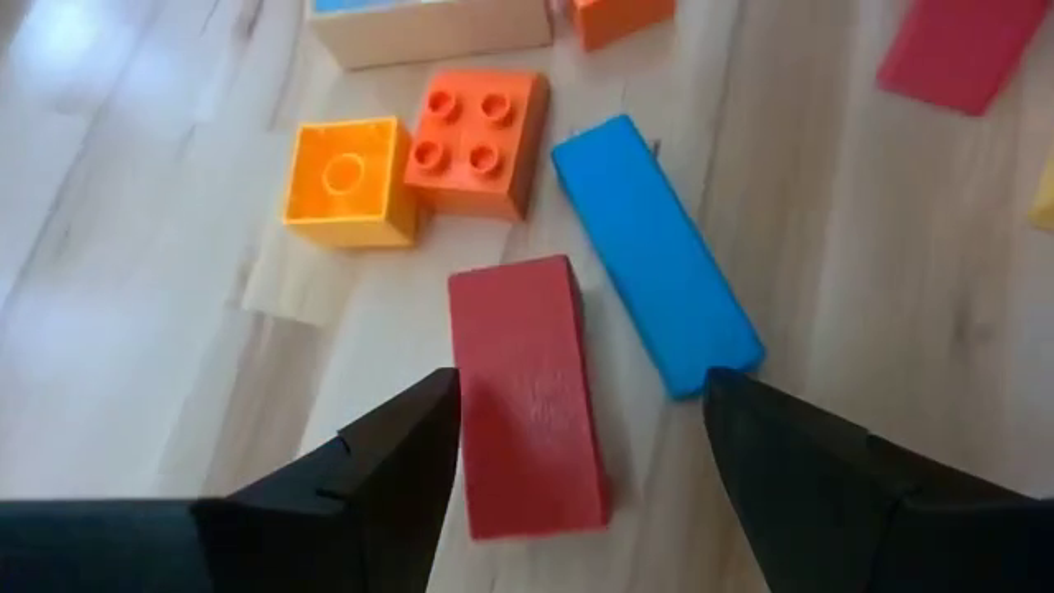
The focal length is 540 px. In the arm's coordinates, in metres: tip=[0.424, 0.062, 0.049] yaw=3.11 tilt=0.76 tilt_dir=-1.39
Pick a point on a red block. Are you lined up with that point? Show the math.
Red block: pixel (536, 493)
Spot straight below the gripper: (584, 400)
Gap right in the picture ≈ -0.010 m
Gap up in the picture ≈ -0.019 m
Picture right, in the arm's axes = (cos(yaw), sin(yaw)) = (cos(3.11), sin(3.11)) = (-1.000, 0.032)
Picture up, in the arm's axes = (-sin(yaw), cos(yaw)) = (-0.032, -1.000)
Move = gap right · picture right + gap up · picture up = -0.010 · (-1.000, 0.032) + (-0.019) · (-0.032, -1.000) = (0.011, 0.019) m
Target = tip + move = (0.424, 0.062) + (0.011, 0.019) = (0.435, 0.081) m
Distance to move = √(0.011² + 0.019²) = 0.022 m
Lined up (within 0.02 m)? 0.022 ≥ 0.02, so no
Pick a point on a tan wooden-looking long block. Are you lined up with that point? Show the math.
Tan wooden-looking long block: pixel (415, 32)
Spot straight below the gripper: (584, 400)
Gap right in the picture ≈ -0.049 m
Gap up in the picture ≈ 0.122 m
Picture right, in the arm's axes = (cos(yaw), sin(yaw)) = (cos(3.11), sin(3.11)) = (-1.000, 0.032)
Picture up, in the arm's axes = (-sin(yaw), cos(yaw)) = (-0.032, -1.000)
Move = gap right · picture right + gap up · picture up = -0.049 · (-1.000, 0.032) + 0.122 · (-0.032, -1.000) = (0.045, -0.124) m
Target = tip + move = (0.424, 0.062) + (0.045, -0.124) = (0.469, -0.062) m
Distance to move = √(0.045² + (-0.124)²) = 0.132 m
Lined up (within 0.02 m)? 0.132 ≥ 0.02, so no
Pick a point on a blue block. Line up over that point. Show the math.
Blue block: pixel (671, 285)
Spot straight below the gripper: (584, 400)
Gap right in the picture ≈ 0.022 m
Gap up in the picture ≈ 0.030 m
Picture right, in the arm's axes = (cos(yaw), sin(yaw)) = (cos(3.11), sin(3.11)) = (-1.000, 0.032)
Picture up, in the arm's axes = (-sin(yaw), cos(yaw)) = (-0.032, -1.000)
Move = gap right · picture right + gap up · picture up = 0.022 · (-1.000, 0.032) + 0.030 · (-0.032, -1.000) = (-0.023, -0.029) m
Target = tip + move = (0.424, 0.062) + (-0.023, -0.029) = (0.401, 0.033) m
Distance to move = √((-0.023)² + (-0.029)²) = 0.037 m
Lined up before the move (within 0.02 m)? 0.037 ≥ 0.02, so no
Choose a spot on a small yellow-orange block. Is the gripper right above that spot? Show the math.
Small yellow-orange block: pixel (349, 200)
Spot straight below the gripper: (584, 400)
Gap right in the picture ≈ -0.063 m
Gap up in the picture ≈ 0.059 m
Picture right, in the arm's axes = (cos(yaw), sin(yaw)) = (cos(3.11), sin(3.11)) = (-1.000, 0.032)
Picture up, in the arm's axes = (-sin(yaw), cos(yaw)) = (-0.032, -1.000)
Move = gap right · picture right + gap up · picture up = -0.063 · (-1.000, 0.032) + 0.059 · (-0.032, -1.000) = (0.061, -0.061) m
Target = tip + move = (0.424, 0.062) + (0.061, -0.061) = (0.485, 0.001) m
Distance to move = √(0.061² + (-0.061)²) = 0.086 m
Lined up (within 0.02 m)? 0.086 ≥ 0.02, so no
